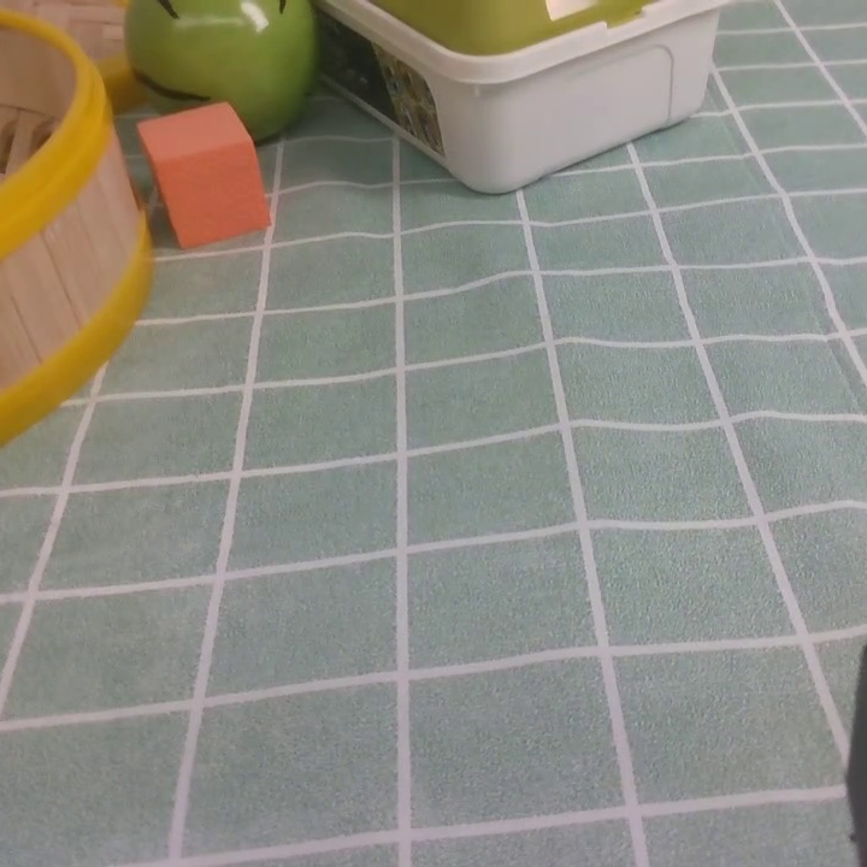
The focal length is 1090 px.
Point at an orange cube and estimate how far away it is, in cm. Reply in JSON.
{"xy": [204, 171], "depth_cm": 38.1}
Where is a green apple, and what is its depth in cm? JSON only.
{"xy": [224, 55], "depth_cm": 40.3}
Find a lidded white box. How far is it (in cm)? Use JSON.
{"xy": [549, 101], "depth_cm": 39.0}
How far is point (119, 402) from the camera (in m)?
0.338
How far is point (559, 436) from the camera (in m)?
0.317
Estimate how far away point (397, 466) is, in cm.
31.1
